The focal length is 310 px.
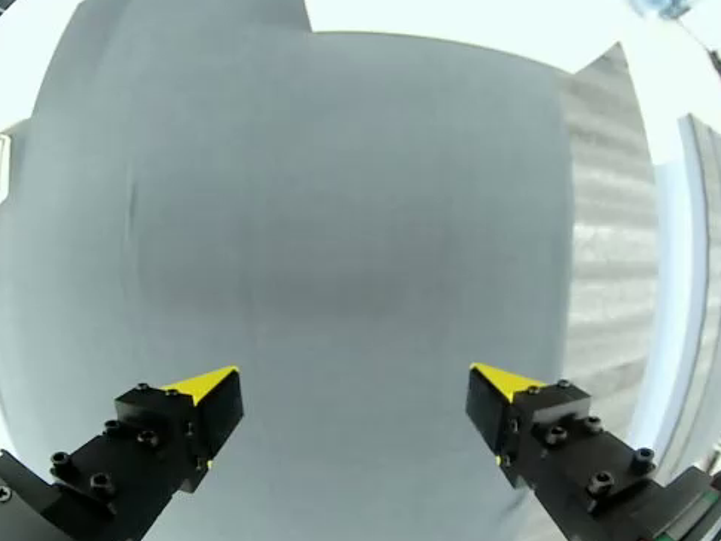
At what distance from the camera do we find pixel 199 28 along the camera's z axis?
30.1 centimetres

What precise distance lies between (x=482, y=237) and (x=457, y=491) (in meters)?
0.343

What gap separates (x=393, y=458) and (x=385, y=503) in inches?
3.32

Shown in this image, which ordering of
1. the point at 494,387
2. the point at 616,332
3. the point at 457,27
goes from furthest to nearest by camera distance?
the point at 616,332 > the point at 457,27 > the point at 494,387

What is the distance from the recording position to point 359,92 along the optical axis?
31.5 cm

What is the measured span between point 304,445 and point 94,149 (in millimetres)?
492

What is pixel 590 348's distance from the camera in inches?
13.38

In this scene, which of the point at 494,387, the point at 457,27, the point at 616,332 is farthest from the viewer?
the point at 616,332

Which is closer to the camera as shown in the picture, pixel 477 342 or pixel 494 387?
pixel 494 387

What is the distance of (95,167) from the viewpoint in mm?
308

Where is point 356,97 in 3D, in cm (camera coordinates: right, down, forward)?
(-0.4, -19.3, 31.5)

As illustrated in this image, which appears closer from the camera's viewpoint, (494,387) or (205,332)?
(494,387)

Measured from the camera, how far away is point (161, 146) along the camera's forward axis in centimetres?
31.0

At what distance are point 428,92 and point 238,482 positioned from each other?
550 millimetres

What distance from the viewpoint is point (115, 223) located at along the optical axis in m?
0.314

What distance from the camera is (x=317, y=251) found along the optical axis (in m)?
0.323

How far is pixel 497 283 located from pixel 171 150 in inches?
16.19

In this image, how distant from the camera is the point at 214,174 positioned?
0.315 m

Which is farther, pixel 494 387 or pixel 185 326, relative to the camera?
pixel 185 326

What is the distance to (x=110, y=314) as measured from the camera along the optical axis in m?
0.320

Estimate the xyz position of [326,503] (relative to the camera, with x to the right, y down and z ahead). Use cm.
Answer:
(-4.3, 31.5, 34.0)

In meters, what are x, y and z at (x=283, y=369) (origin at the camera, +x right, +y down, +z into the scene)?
(-0.084, 0.109, 0.328)

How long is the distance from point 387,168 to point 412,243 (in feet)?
0.272
